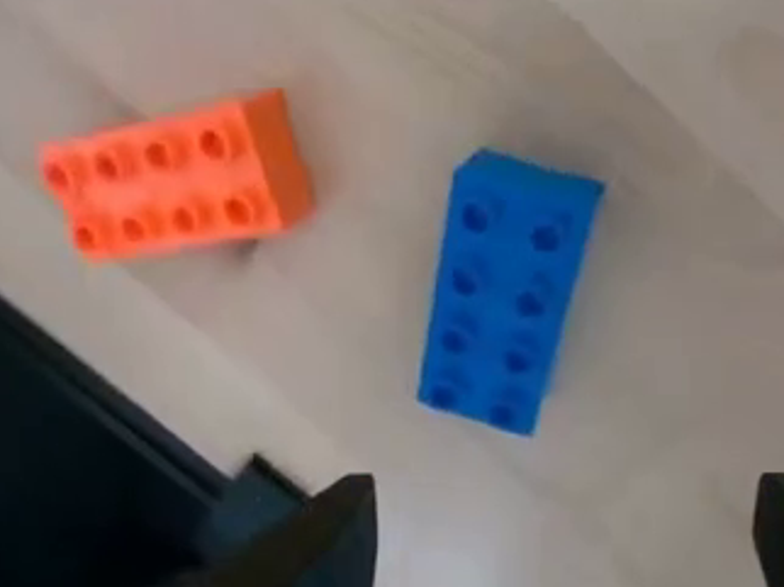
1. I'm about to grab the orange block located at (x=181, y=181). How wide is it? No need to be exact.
3 centimetres
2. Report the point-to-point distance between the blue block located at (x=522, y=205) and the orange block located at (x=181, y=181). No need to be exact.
9 centimetres
